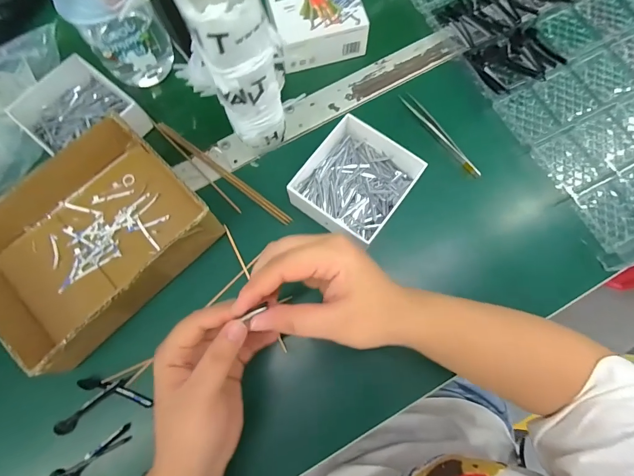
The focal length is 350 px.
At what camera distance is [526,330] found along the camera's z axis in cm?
28.5

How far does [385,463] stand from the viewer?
38.5cm

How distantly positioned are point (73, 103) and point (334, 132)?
0.299m

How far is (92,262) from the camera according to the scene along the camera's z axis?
0.357 meters

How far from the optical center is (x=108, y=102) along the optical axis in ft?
1.303

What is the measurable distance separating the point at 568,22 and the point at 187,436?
59.3cm

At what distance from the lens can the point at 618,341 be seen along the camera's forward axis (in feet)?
3.321

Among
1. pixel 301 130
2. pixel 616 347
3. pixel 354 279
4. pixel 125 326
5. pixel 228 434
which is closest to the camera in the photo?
pixel 354 279

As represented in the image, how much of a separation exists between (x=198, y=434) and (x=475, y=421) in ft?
1.251

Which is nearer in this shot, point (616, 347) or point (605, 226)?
point (605, 226)

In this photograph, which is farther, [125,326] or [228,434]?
[125,326]

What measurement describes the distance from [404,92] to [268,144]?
17.2 centimetres

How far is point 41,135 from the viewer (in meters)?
0.388

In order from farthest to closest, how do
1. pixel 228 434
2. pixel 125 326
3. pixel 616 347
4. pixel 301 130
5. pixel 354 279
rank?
pixel 616 347, pixel 301 130, pixel 125 326, pixel 228 434, pixel 354 279

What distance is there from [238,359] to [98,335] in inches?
5.66

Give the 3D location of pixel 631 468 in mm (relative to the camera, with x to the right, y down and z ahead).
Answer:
(187, 137, 207)

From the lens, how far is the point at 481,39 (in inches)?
16.37

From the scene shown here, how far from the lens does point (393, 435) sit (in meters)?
0.433

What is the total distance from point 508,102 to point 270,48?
0.946ft

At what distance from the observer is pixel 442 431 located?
1.387 feet

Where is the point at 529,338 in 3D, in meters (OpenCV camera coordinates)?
(0.174, 0.082, 0.285)

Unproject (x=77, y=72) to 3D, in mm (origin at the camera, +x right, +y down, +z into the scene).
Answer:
(-288, -198, 419)

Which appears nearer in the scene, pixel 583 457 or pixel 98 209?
pixel 583 457
